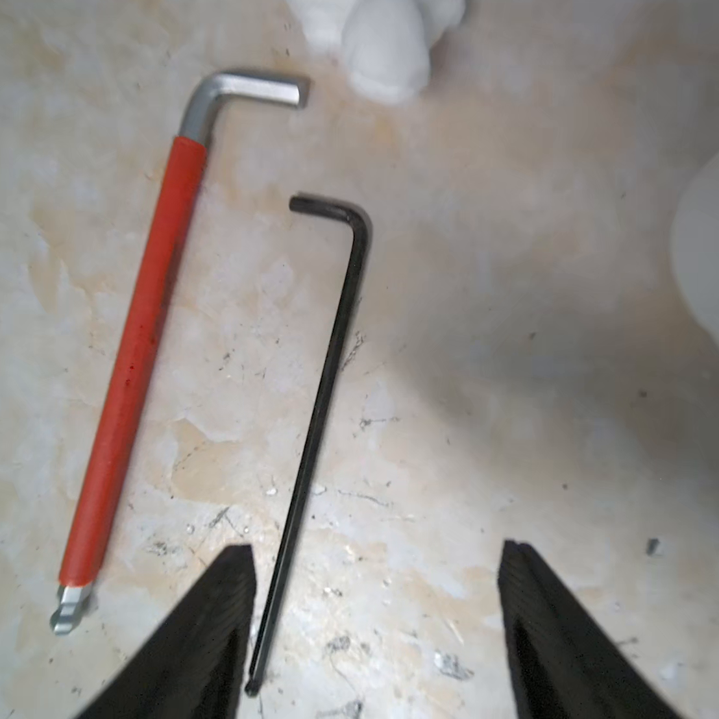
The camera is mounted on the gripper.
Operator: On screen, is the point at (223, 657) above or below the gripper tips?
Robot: Below.
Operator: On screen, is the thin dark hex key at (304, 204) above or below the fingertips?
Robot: Above.
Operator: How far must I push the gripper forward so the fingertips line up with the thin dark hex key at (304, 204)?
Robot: 4.9 in forward.
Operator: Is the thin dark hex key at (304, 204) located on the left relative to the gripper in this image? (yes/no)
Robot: Yes.
